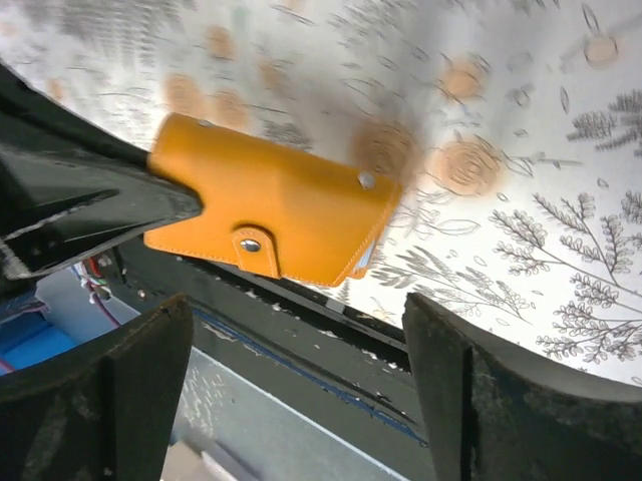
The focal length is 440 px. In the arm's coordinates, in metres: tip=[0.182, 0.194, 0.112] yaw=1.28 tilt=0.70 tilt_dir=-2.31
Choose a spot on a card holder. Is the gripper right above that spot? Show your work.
Card holder: at (272, 201)
Spot straight below the gripper: (380, 227)
Gap right in the image: about -0.041 m
Gap up in the image: about 0.010 m
Image right, in the arm's axes = (cos(yaw), sin(yaw)) = (cos(1.28), sin(1.28)) = (0.287, 0.958)
Image up, in the arm's axes = (-sin(yaw), cos(yaw)) = (-0.958, 0.287)
Move = gap right * image right + gap up * image up = -0.041 * (0.287, 0.958) + 0.010 * (-0.958, 0.287) = (-0.021, -0.036) m
Goal = tip + move = (0.182, 0.194) + (-0.021, -0.036) = (0.161, 0.158) m
Distance to move = sqrt((-0.021)^2 + (-0.036)^2) = 0.042 m
Lined up (within 0.02 m)? 0.042 >= 0.02, so no
